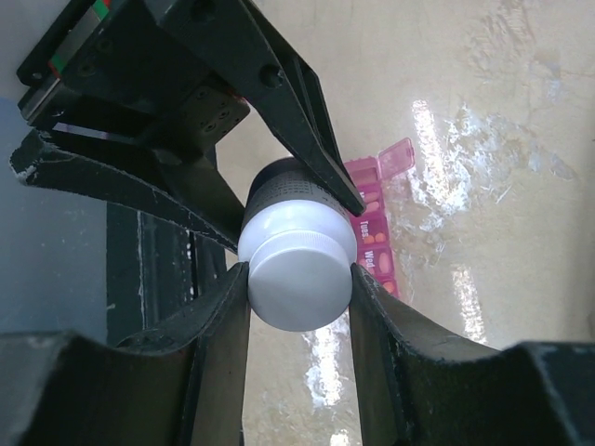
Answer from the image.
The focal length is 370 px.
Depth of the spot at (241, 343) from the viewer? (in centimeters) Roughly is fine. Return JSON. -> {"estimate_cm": 11}
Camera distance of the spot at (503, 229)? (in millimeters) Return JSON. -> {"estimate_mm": 318}
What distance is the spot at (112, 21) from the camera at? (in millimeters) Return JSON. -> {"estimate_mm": 107}
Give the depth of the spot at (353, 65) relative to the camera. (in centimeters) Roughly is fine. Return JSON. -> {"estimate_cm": 40}
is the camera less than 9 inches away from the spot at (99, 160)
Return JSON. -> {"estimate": true}
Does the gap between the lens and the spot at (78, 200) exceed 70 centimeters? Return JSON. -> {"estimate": false}
